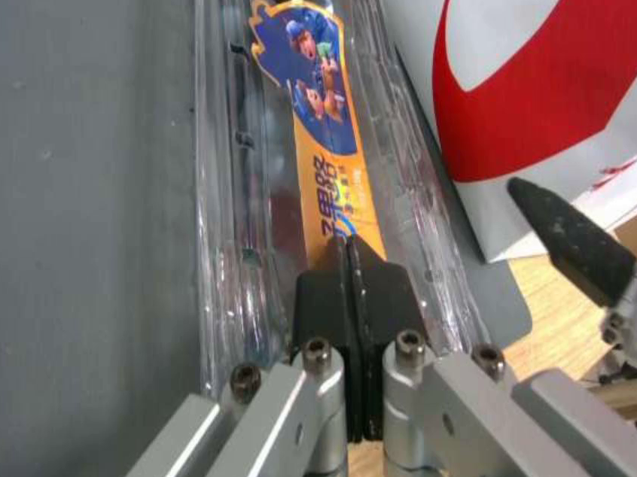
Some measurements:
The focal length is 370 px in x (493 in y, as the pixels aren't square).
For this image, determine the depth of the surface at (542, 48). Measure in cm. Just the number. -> 20.0
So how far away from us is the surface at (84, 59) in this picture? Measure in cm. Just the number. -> 11.9
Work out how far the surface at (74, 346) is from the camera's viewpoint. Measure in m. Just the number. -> 0.091
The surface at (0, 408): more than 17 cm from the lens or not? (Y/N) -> N.
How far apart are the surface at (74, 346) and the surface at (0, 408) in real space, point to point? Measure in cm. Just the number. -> 1.7
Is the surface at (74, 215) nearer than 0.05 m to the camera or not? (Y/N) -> N.
